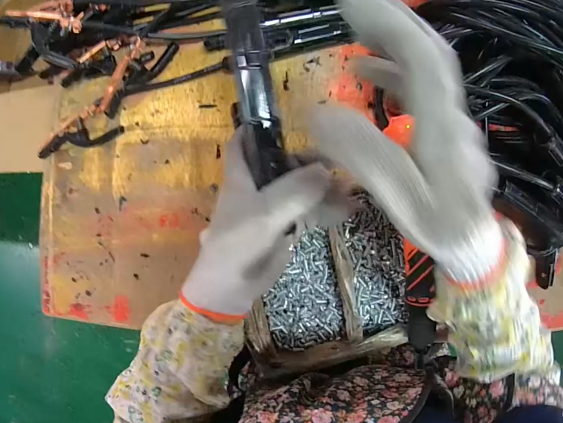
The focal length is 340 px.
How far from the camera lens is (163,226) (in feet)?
1.201

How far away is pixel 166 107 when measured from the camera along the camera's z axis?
14.51 inches

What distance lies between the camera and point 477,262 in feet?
0.584

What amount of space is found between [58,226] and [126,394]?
23.2cm

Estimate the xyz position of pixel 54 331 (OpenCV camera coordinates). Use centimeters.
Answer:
(-86.9, 45.4, 102.7)

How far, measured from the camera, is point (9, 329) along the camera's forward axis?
0.963 metres

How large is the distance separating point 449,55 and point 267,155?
147 mm

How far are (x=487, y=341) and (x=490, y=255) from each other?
3.63 inches

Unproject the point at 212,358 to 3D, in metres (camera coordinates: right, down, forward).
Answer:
(-0.055, 0.121, 0.253)

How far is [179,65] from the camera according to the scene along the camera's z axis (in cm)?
37.1

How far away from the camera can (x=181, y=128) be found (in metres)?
0.370

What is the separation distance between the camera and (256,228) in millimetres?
237

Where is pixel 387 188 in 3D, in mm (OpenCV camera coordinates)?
(53, -12, 161)

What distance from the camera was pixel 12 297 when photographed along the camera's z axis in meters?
0.997

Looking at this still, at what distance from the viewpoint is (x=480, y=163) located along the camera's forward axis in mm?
168

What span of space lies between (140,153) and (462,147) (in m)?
0.334

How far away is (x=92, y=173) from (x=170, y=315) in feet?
0.725

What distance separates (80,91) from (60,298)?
0.896ft
